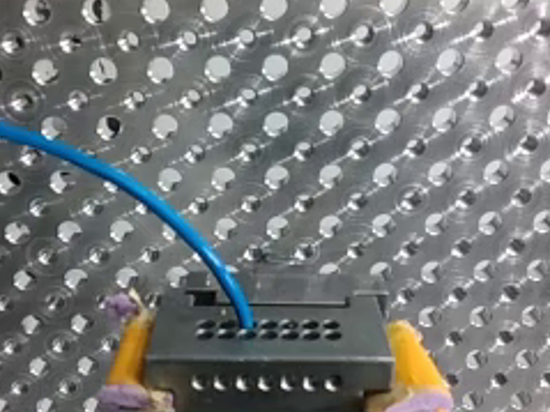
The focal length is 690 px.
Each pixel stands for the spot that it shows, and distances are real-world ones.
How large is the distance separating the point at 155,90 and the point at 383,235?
10.0 centimetres

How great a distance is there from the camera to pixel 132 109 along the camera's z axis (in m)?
0.25

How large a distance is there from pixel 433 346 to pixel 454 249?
42 millimetres

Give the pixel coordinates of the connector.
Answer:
(265, 341)

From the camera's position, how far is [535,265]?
0.27 meters

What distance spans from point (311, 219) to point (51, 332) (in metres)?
0.12

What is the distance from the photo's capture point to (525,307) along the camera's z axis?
275 mm

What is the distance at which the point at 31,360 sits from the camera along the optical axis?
0.28 m

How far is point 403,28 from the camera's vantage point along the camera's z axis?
239mm

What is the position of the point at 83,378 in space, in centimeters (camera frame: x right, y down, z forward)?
(-8.0, 7.2, 28.6)

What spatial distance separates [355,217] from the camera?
0.859ft

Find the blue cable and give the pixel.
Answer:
(1,134)

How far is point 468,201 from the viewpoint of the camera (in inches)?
10.23

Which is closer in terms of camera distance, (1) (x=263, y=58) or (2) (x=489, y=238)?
(1) (x=263, y=58)

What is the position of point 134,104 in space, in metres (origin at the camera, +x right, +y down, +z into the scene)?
(-0.050, -0.036, 0.249)

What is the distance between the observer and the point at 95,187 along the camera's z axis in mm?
258

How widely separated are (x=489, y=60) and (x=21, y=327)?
0.673 ft

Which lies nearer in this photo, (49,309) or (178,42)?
(178,42)
